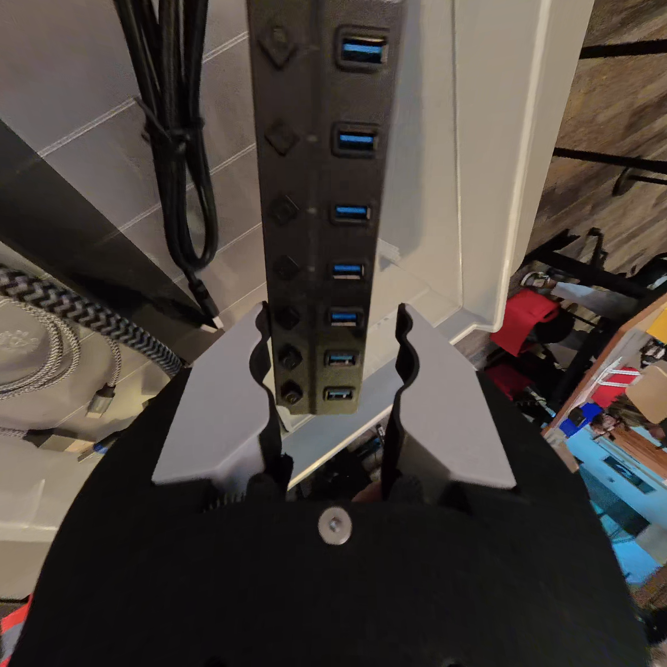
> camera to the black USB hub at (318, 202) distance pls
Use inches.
3.9
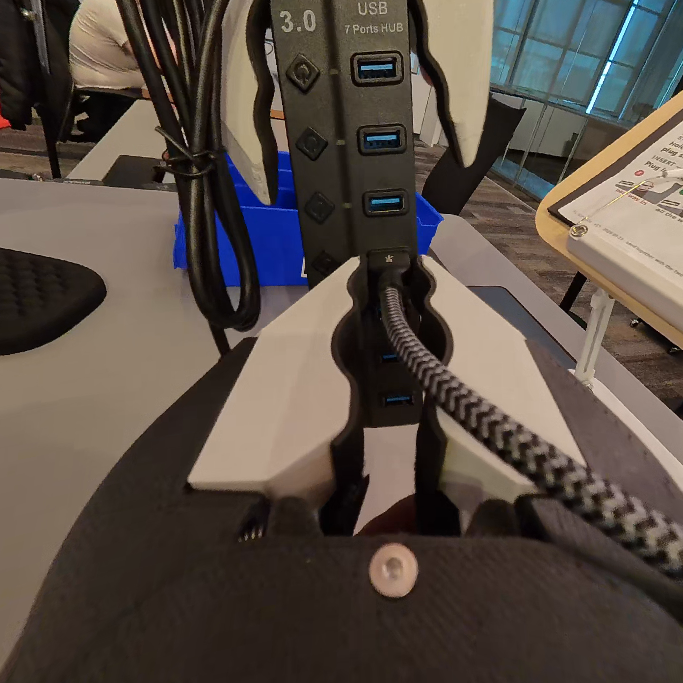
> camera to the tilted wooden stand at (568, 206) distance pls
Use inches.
11.6
